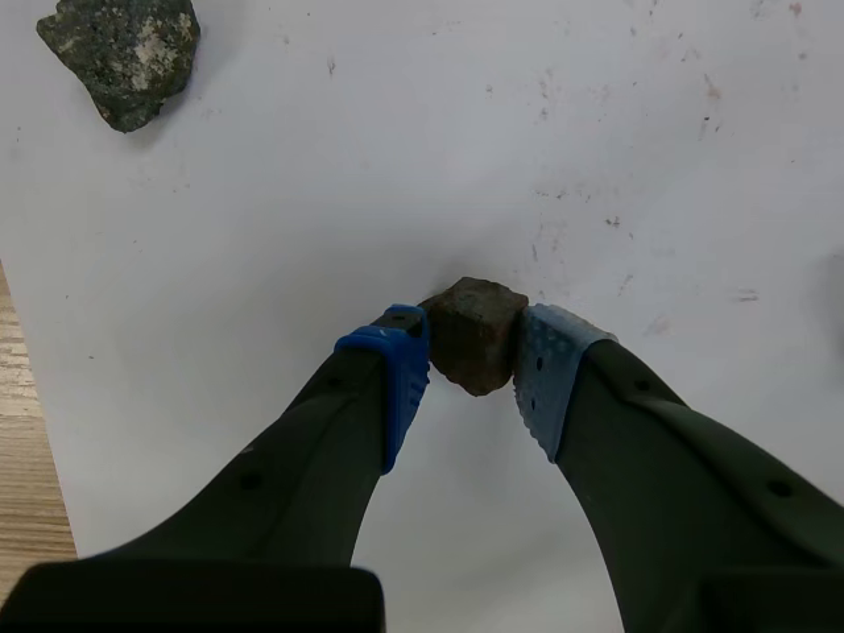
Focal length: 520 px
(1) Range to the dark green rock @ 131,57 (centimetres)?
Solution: roughly 9.0 cm
